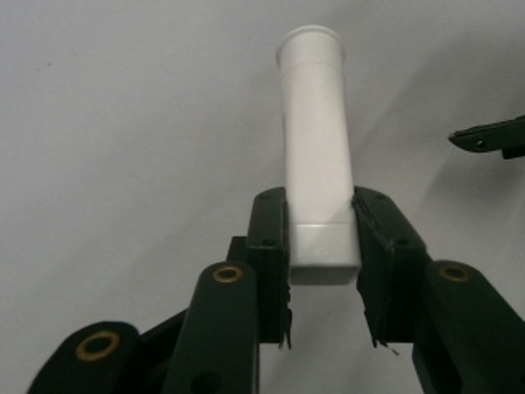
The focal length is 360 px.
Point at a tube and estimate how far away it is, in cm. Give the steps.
Position in the image: (312, 123)
Opposite edges: (286, 156), (348, 153)
Span in the image = sqrt((348 - 286)^2 + (156 - 153)^2) = 62 px
Physical span ≈ 1.6 cm
Distance = focal length * physical span / span in the image = 360 * 1.6 / 62 = 9.3 cm
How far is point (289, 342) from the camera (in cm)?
13.5
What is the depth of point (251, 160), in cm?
17.3
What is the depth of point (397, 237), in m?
0.072
